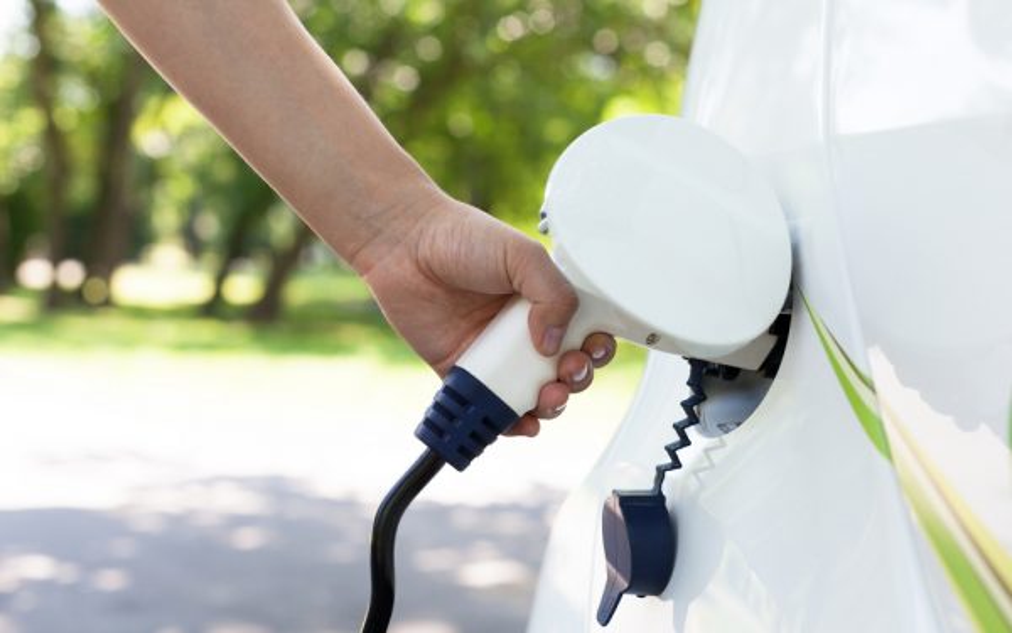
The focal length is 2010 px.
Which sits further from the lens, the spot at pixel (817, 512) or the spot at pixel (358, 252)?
spot at pixel (358, 252)
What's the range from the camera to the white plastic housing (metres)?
0.991
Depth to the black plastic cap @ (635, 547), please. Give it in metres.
1.045
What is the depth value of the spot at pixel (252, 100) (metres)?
1.255
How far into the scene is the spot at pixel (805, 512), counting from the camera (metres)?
0.945
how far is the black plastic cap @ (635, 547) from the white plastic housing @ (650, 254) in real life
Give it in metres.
0.160
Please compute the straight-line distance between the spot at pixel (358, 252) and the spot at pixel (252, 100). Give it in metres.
0.129
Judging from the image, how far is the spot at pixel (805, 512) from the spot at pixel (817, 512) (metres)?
0.010
